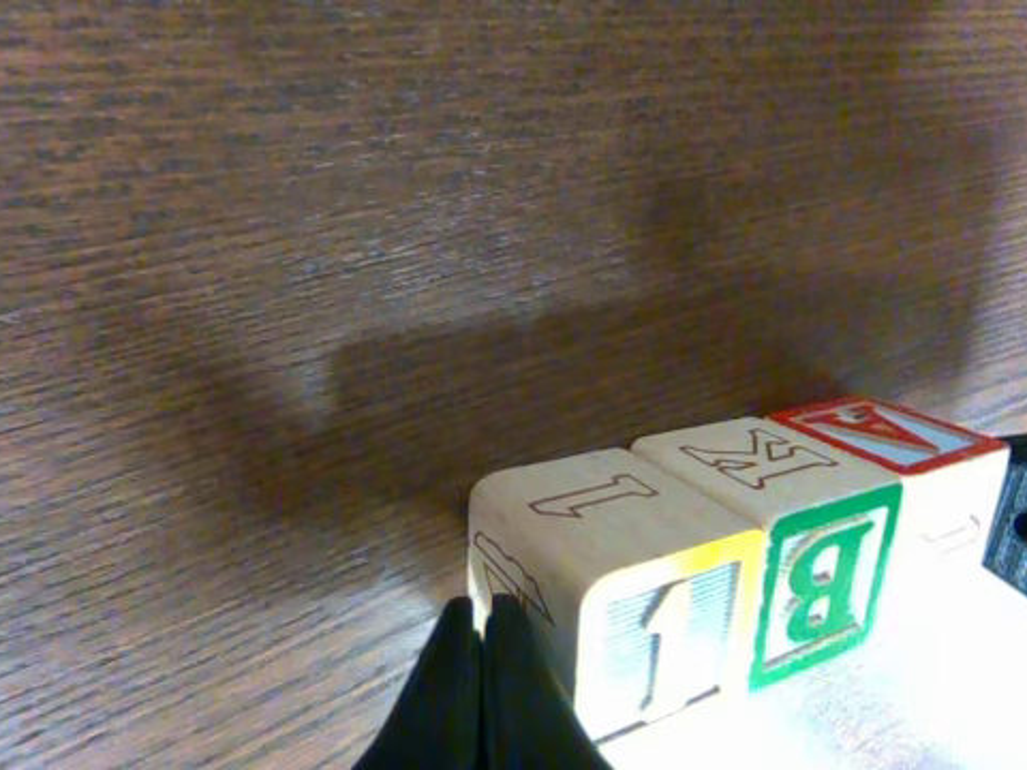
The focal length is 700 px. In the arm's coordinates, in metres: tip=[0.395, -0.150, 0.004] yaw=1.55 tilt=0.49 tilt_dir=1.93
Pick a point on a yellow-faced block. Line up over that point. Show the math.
Yellow-faced block: pixel (662, 621)
Spot straight below the gripper: (440, 576)
Gap right in the image ≈ 0.018 m
Gap up in the image ≈ 0.006 m, ignoring height (the point only appears below the landing spot because of the viewpoint)
Image right, in the arm's axes = (cos(yaw), sin(yaw)) = (cos(1.55), sin(1.55)) = (0.021, 1.000)
Image up, in the arm's axes = (-sin(yaw), cos(yaw)) = (-1.000, 0.021)
Move = gap right · image right + gap up · image up = 0.018 · (0.021, 1.000) + 0.006 · (-1.000, 0.021) = (-0.006, 0.018) m
Target = tip + move = (0.395, -0.150) + (-0.006, 0.018) = (0.389, -0.132) m
Distance to move = √((-0.006)² + 0.018²) = 0.019 m
Lined up already (within 0.02 m)? 0.019 < 0.02, so yes
